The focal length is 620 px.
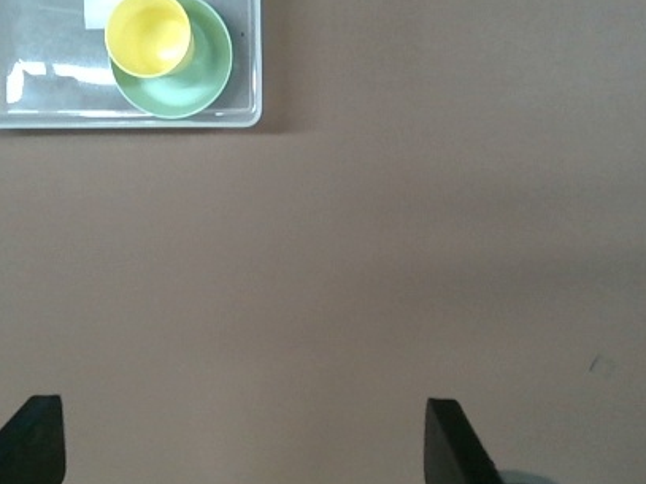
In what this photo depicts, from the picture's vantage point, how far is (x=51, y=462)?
14.4 centimetres

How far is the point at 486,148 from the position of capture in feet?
2.11

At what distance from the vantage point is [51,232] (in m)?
0.64

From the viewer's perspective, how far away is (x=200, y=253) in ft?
2.12

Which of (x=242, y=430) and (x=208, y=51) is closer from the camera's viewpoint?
(x=208, y=51)

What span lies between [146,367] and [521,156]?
457mm

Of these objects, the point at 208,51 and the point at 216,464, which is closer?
the point at 208,51

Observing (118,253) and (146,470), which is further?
(146,470)

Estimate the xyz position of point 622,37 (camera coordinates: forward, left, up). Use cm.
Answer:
(63.0, -30.4, 20.9)

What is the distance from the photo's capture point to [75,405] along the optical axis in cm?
67.0

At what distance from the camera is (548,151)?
64.8 centimetres

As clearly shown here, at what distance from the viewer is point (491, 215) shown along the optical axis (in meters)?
0.66

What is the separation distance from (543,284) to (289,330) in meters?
0.28

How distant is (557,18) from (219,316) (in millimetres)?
466

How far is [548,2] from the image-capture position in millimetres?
620

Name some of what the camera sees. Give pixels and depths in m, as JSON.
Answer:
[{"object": "bowl", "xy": [202, 80], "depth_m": 0.563}, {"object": "cup", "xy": [148, 32], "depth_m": 0.513}]

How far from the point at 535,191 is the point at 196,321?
38.4cm

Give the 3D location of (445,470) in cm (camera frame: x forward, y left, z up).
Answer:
(13.6, -2.6, -4.9)
